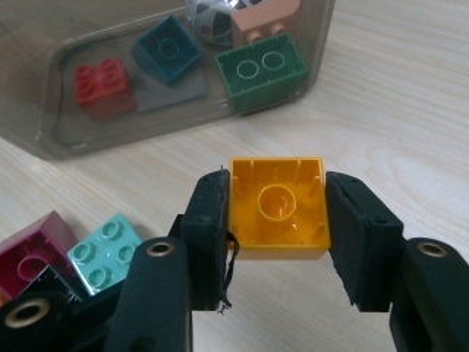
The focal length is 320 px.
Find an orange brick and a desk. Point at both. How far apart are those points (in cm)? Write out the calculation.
Orange brick: pixel (279, 207), depth ≈ 10.7 cm
Desk: pixel (453, 110), depth ≈ 19.3 cm
Offset in the image plane ≈ 12.5 cm
Depth offset = 19.3 - 10.7 = 8.6 cm
Straight-line distance = sqrt(offset in the image plane^2 + depth offset^2) = sqrt(12.5^2 + 8.6^2) = 15.2 cm
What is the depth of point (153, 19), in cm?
26.5
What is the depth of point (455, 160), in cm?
17.7
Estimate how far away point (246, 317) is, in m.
0.149
